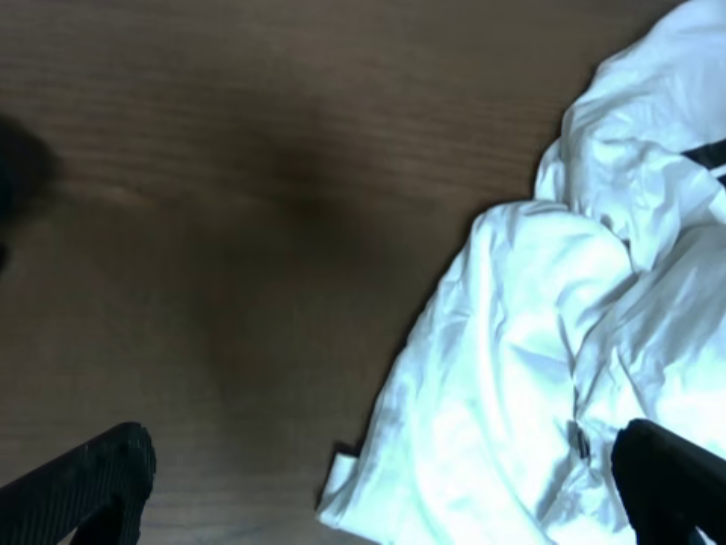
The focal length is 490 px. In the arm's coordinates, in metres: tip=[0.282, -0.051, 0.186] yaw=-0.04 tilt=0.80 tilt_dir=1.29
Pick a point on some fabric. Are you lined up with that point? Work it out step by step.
Fabric: at (649, 297)
Spot straight below the gripper: (302, 437)
Error right in the picture: about 0.193 m
Error up in the picture: about 0.080 m
Picture right, in the arm's axes = (cos(yaw), sin(yaw)) = (cos(-0.04), sin(-0.04)) = (0.999, -0.040)
Picture up, in the arm's axes = (-sin(yaw), cos(yaw)) = (0.040, 0.999)
Move = error right * picture right + error up * picture up = 0.193 * (0.999, -0.040) + 0.080 * (0.040, 0.999) = (0.196, 0.072) m
Target = tip + move = (0.282, -0.051) + (0.196, 0.072) = (0.478, 0.021) m
Distance to move = sqrt(0.196^2 + 0.072^2) = 0.209 m
Lined up (within 0.02 m)? 0.209 >= 0.02, so no
